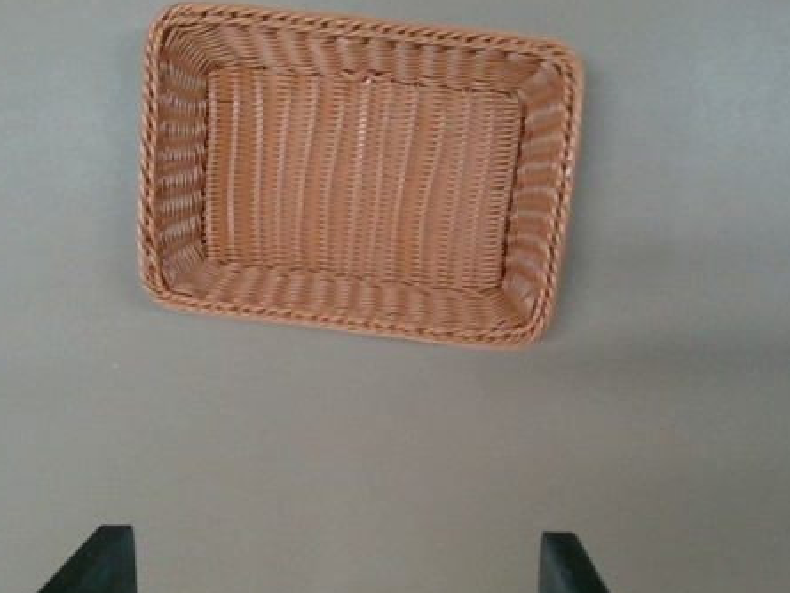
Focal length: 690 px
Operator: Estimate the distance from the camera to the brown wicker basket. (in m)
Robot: 0.603m
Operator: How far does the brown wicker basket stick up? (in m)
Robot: 0.060m
